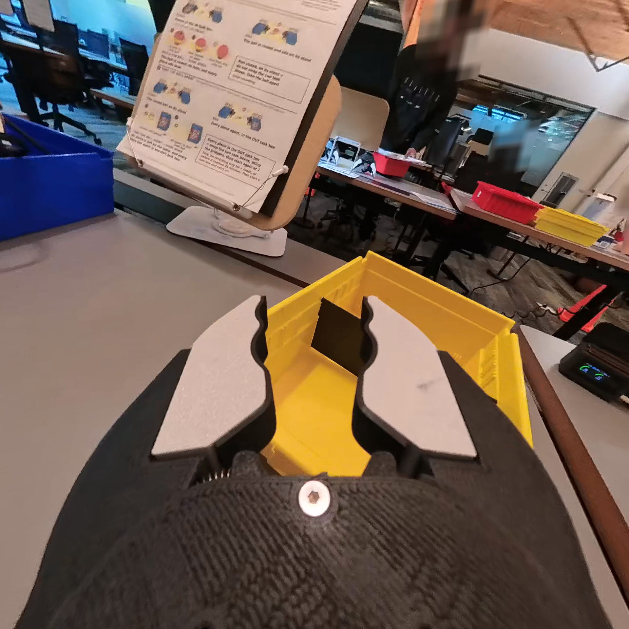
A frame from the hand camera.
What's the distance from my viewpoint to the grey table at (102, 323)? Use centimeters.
The camera is 29.3 cm from the grey table at (102, 323).

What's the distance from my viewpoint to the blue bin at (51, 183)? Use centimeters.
The camera is 37.3 cm from the blue bin at (51, 183).

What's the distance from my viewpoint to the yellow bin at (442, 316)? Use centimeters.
The camera is 37.3 cm from the yellow bin at (442, 316).

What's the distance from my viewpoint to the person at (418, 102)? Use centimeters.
The camera is 151.9 cm from the person at (418, 102).

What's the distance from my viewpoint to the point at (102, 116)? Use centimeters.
The camera is 417.8 cm from the point at (102, 116).

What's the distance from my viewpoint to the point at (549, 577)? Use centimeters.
The camera is 4.4 cm from the point at (549, 577).

